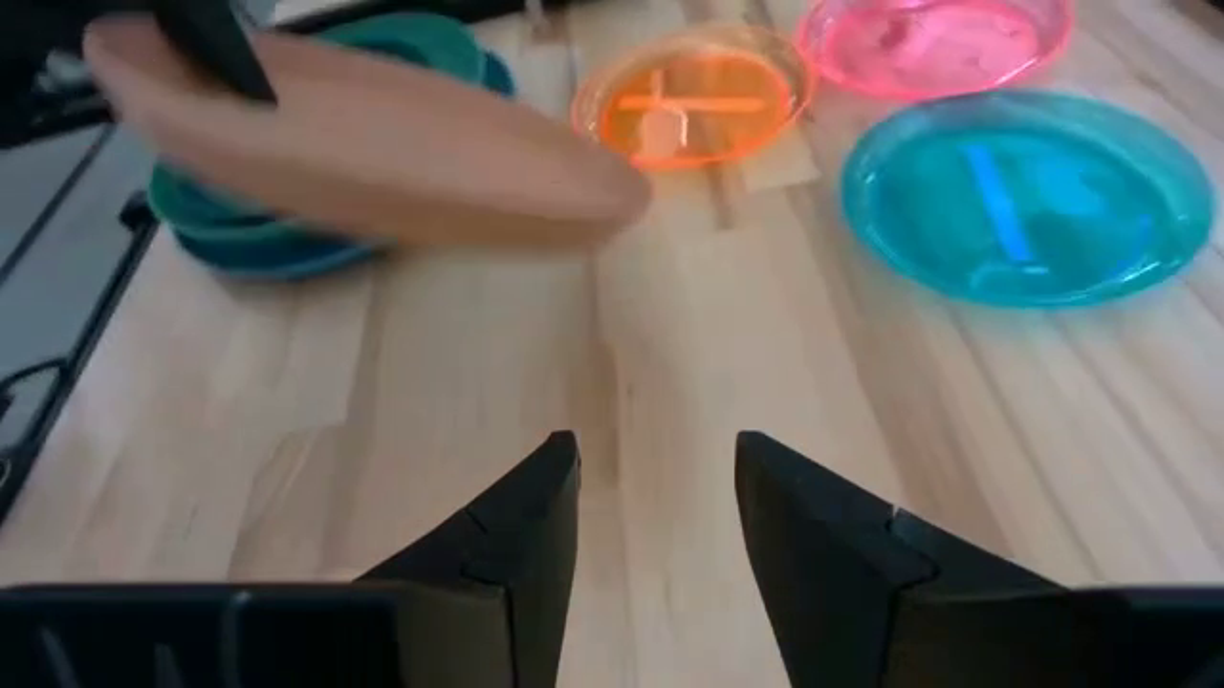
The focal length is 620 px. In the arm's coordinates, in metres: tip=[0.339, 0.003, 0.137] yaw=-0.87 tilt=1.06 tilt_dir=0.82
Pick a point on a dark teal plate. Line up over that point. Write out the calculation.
Dark teal plate: pixel (1029, 201)
Going straight down, the gripper lands at: (725, 656)
Gap right in the picture ≈ 0.177 m
Gap up in the picture ≈ 0.199 m
Picture right, in the arm's axes = (cos(yaw), sin(yaw)) = (cos(-0.87), sin(-0.87)) = (0.645, -0.764)
Picture up, in the arm's axes = (-sin(yaw), cos(yaw)) = (0.764, 0.645)
Move = gap right * picture right + gap up * picture up = 0.177 * (0.645, -0.764) + 0.199 * (0.764, 0.645) = (0.266, -0.007) m
New position = tip + move = (0.339, 0.003) + (0.266, -0.007) = (0.605, -0.004) m
Length of the move = sqrt(0.266^2 + (-0.007)^2) = 0.266 m
Lined up to begin with (within 0.02 m)? 0.266 >= 0.02, so no
